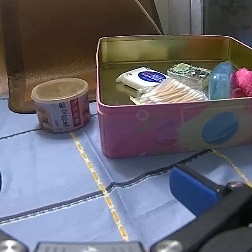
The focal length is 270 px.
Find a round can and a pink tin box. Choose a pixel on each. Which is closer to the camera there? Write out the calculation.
Round can: at (60, 111), depth ≈ 36.1 cm
Pink tin box: at (202, 130), depth ≈ 29.0 cm
Depths: 29.0 < 36.1
Closer to the camera: pink tin box
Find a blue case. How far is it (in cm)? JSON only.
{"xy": [220, 80], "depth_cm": 33.1}
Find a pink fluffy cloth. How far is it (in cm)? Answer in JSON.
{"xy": [247, 82], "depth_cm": 36.8}
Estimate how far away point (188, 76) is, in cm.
40.4
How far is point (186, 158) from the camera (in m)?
0.30
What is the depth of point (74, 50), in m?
0.57
